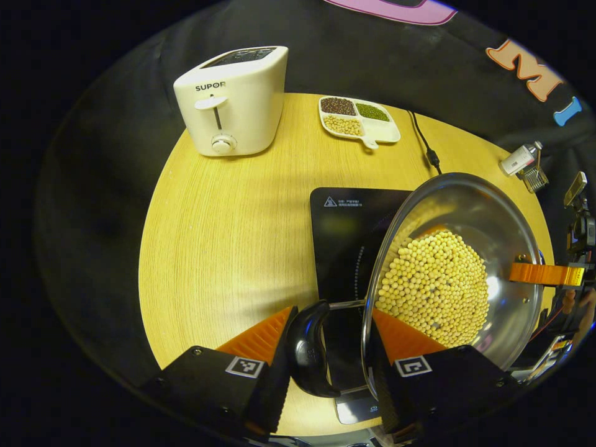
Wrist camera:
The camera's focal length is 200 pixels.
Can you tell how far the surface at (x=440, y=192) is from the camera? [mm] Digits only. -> 134
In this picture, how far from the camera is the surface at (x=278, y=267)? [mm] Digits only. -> 215
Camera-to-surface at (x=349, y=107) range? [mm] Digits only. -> 329
